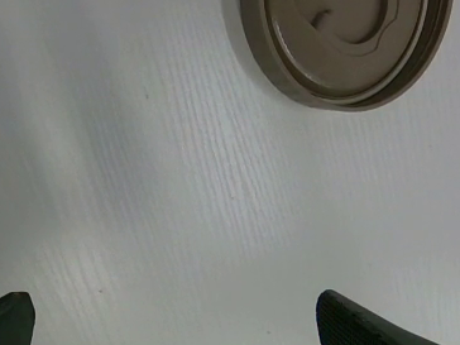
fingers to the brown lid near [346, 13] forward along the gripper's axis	17.0 cm.
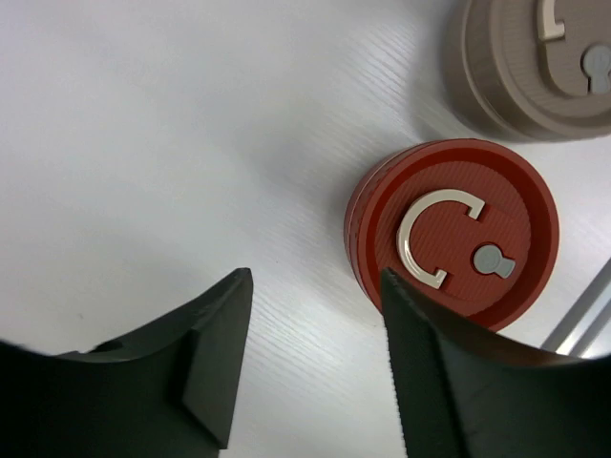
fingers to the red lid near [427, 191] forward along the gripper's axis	6.6 cm.
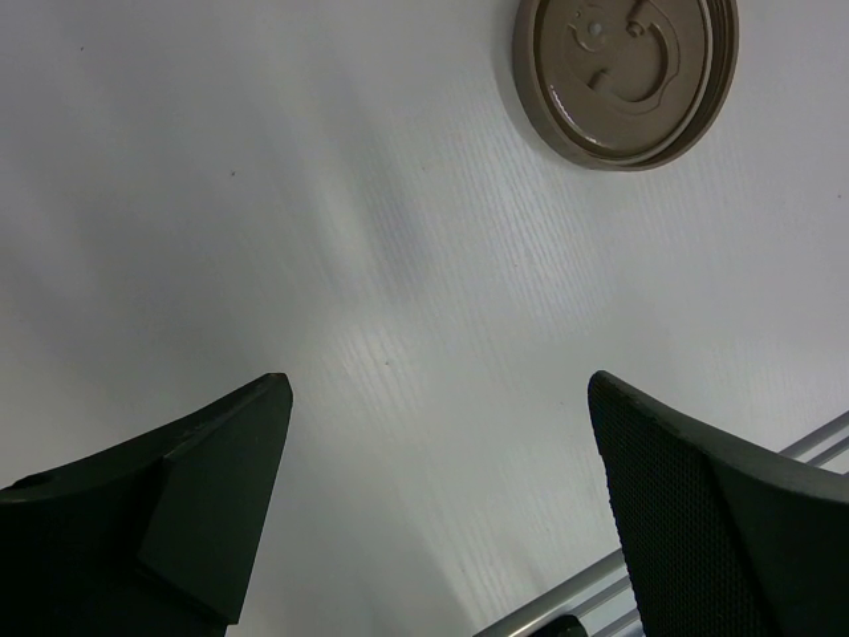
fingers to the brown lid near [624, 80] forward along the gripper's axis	17.8 cm.
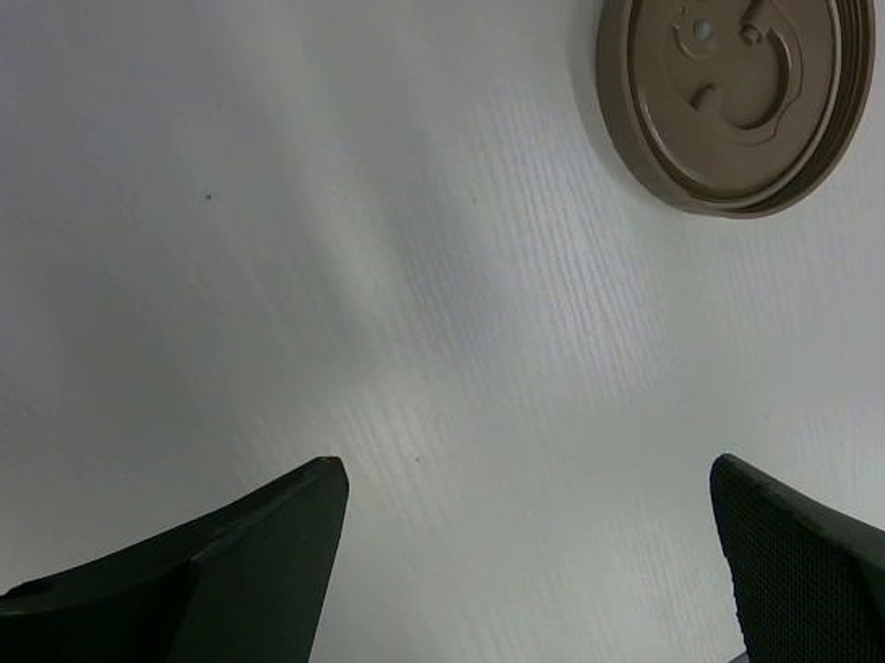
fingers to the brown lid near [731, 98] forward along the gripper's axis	16.5 cm.
